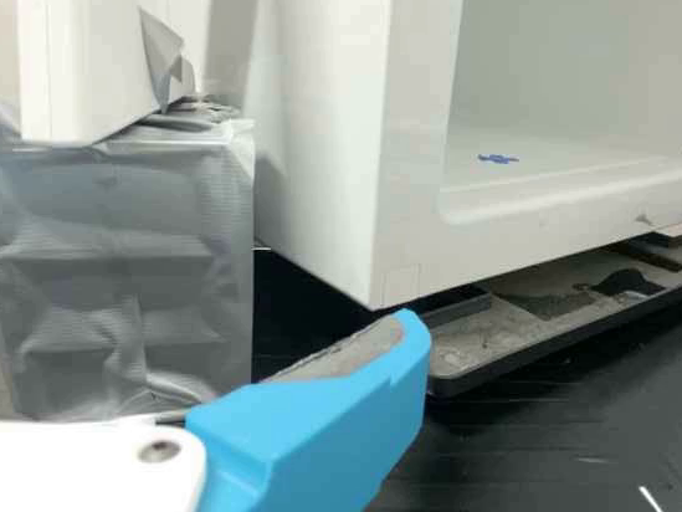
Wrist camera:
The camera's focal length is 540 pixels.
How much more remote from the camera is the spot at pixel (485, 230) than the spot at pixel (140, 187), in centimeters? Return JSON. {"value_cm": 5.3}
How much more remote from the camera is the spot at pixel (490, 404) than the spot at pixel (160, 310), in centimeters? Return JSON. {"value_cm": 3.8}
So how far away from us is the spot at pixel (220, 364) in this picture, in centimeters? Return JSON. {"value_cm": 21.3}
